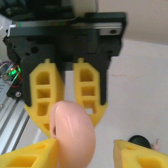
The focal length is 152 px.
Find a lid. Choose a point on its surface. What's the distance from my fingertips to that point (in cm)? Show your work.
Where the fingertips would meet: pixel (86, 146), depth: about 9.4 cm
Lid: pixel (75, 142), depth: about 7.8 cm
Forward = object depth - fingertip depth = 7.8 - 9.4 = -1.6 cm
Right of the fingertips: about -0.6 cm
Down from the fingertips: about -0.8 cm
Distance = sqrt(forward^2 + right^2 + down^2) = sqrt((-1.6)^2 + (-0.6)^2 + (-0.8)^2) = 1.9 cm
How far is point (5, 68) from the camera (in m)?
0.467
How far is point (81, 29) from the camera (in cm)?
11.4
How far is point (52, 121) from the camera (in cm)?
9.8
